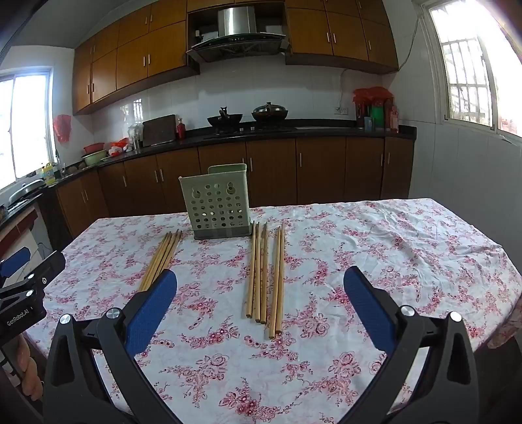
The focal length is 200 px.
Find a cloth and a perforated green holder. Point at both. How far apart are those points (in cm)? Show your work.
Cloth: at (214, 365), depth ≈ 17.4 cm
Perforated green holder: at (216, 198), depth ≈ 38.7 cm
Difference in the image plane ≈ 20.3 cm
Depth difference = 38.7 - 17.4 = 21.3 cm
Distance = √(difference in the image plane² + depth difference²) = √(20.3² + 21.3²) = 29.4 cm
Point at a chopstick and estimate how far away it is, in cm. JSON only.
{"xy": [265, 231], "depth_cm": 43.2}
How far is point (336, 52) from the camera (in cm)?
126.5
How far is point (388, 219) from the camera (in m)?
0.442
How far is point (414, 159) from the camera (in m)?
1.444
